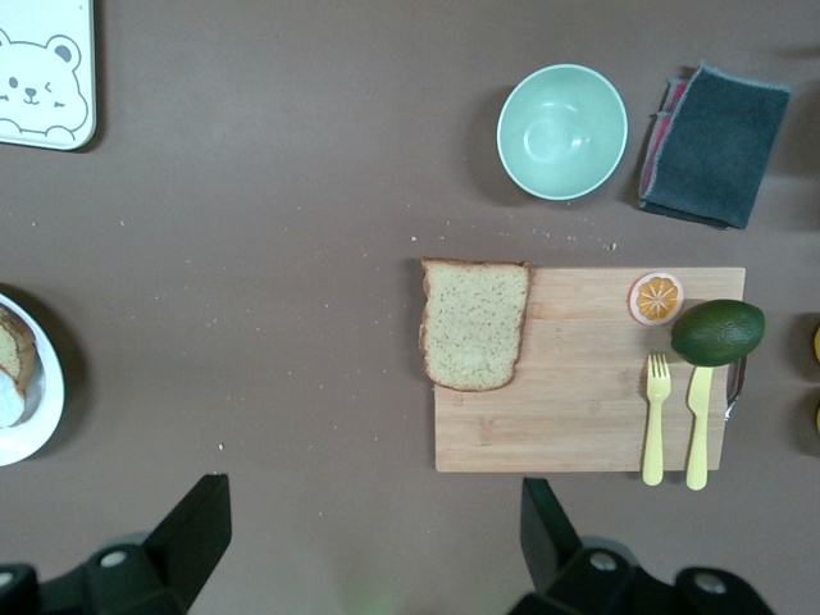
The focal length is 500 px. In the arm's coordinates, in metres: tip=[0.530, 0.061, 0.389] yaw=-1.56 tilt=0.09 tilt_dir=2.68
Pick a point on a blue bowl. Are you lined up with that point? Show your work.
Blue bowl: at (561, 122)
Spot straight below the gripper: (414, 294)
Offset right in the picture ≈ 0.149 m
Offset up in the picture ≈ 0.176 m
Picture right, in the arm's axes = (cos(yaw), sin(yaw)) = (cos(-1.56), sin(-1.56)) = (0.011, -1.000)
Picture up, in the arm's axes = (-sin(yaw), cos(yaw)) = (1.000, 0.011)
Move = offset right × picture right + offset up × picture up = 0.149 × (0.011, -1.000) + 0.176 × (1.000, 0.011) = (0.178, -0.147) m
New position = tip + move = (0.530, 0.061) + (0.178, -0.147) = (0.708, -0.086) m
Length of the move = √(0.178² + (-0.147)²) = 0.231 m
Lined up (within 0.02 m)? 0.231 ≥ 0.02, so no
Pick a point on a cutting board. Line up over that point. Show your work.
Cutting board: at (570, 415)
Spot straight below the gripper: (414, 294)
Offset right in the picture ≈ 0.177 m
Offset up in the picture ≈ -0.138 m
Picture right, in the arm's axes = (cos(yaw), sin(yaw)) = (cos(-1.56), sin(-1.56)) = (0.011, -1.000)
Picture up, in the arm's axes = (-sin(yaw), cos(yaw)) = (1.000, 0.011)
Move = offset right × picture right + offset up × picture up = 0.177 × (0.011, -1.000) + (-0.138) × (1.000, 0.011) = (-0.136, -0.179) m
New position = tip + move = (0.530, 0.061) + (-0.136, -0.179) = (0.394, -0.118) m
Length of the move = √((-0.136)² + (-0.179)²) = 0.225 m
Lined up already (within 0.02 m)? 0.225 ≥ 0.02, so no
